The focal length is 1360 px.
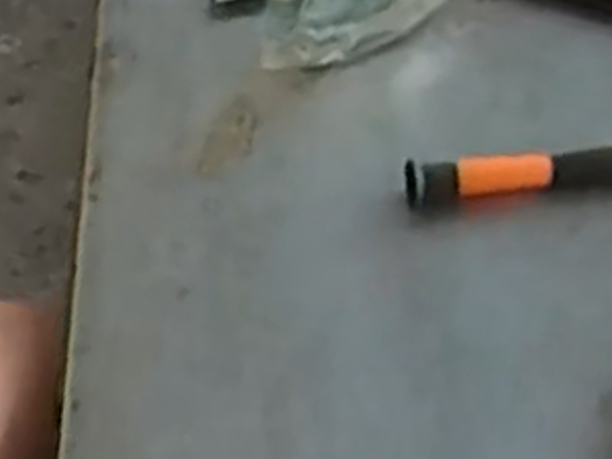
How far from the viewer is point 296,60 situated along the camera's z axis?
50.9 centimetres

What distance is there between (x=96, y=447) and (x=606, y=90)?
227mm

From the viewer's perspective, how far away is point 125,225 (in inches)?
18.51

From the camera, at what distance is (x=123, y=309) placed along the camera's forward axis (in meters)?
0.45

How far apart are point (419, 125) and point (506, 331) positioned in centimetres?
8.9

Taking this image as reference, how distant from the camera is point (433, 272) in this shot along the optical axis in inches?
18.06

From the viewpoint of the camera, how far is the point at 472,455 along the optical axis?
416 millimetres

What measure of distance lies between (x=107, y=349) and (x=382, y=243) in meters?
0.10

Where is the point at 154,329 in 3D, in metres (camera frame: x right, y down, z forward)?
(-0.050, 0.033, 0.448)

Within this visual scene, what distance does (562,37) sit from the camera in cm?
52.2

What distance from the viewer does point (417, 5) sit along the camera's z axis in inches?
19.77

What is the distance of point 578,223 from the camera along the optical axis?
0.46 m

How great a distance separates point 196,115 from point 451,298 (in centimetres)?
12.4

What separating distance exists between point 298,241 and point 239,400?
6.5 cm

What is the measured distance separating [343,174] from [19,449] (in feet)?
0.48

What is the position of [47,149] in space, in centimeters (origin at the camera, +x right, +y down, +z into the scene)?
(-28.8, -8.9, 152.0)

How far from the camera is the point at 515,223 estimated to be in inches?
18.38

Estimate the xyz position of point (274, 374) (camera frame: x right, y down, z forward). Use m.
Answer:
(-0.010, 0.047, 0.440)
